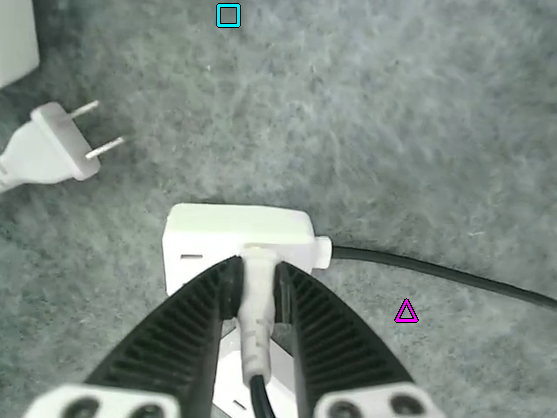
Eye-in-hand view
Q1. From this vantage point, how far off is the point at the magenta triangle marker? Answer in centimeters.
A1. roughly 16.4 centimetres

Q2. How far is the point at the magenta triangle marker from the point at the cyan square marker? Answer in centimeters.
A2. roughly 12.9 centimetres

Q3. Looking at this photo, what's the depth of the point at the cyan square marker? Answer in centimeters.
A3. roughly 12.0 centimetres

